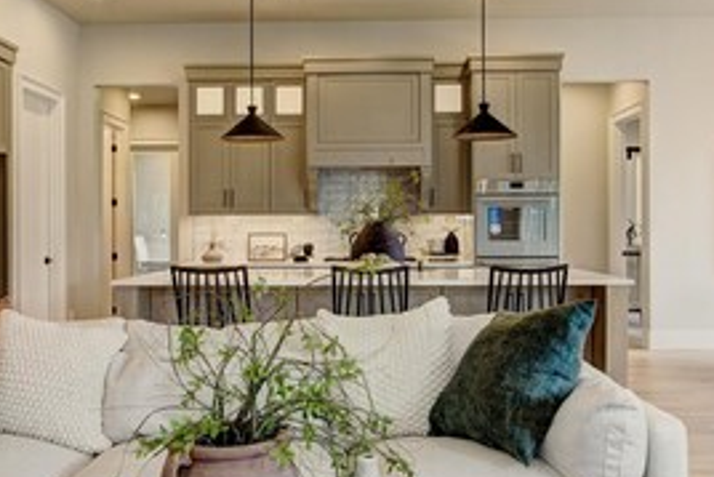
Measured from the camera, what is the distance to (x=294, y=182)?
701 cm

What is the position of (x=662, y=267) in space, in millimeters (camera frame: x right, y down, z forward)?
(2807, 268, 7254)

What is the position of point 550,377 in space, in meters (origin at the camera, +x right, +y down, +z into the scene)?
(0.55, 0.40, 2.25)

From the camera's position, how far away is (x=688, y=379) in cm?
584

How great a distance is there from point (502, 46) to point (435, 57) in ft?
2.09

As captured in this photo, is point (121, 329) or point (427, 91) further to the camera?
point (427, 91)

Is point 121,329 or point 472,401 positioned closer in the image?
point 472,401

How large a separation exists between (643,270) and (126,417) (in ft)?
19.5

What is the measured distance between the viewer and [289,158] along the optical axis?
6.99 m

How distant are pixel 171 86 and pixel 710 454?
545 cm

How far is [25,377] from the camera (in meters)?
2.51

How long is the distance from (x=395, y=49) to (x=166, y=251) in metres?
4.49

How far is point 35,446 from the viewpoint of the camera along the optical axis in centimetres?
238

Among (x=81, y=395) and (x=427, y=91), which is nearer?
(x=81, y=395)

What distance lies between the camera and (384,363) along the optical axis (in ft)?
8.46

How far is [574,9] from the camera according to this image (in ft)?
22.7

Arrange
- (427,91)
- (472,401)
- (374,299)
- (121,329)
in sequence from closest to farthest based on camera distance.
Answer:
(472,401)
(121,329)
(374,299)
(427,91)

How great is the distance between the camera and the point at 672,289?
7.25 meters

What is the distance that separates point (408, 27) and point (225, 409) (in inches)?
245

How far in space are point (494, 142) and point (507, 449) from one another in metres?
4.83

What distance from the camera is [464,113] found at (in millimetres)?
6940

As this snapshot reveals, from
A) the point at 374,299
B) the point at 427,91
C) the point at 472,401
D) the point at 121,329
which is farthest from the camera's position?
the point at 427,91

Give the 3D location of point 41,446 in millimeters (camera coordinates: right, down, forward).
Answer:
(-980, 643, 2396)
